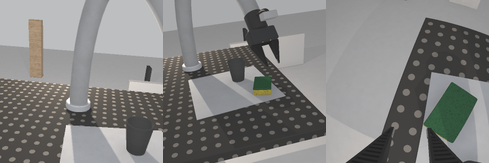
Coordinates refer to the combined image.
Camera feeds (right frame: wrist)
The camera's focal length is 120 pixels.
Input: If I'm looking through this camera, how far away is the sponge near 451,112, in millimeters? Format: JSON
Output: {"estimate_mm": 189}
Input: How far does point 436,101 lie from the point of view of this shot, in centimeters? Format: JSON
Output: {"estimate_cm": 22.5}
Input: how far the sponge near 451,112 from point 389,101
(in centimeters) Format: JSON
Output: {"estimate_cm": 70.2}
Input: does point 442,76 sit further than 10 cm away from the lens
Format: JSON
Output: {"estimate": true}
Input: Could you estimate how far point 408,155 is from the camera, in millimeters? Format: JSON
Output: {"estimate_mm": 192}
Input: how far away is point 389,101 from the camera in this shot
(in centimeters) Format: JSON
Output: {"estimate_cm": 85.5}
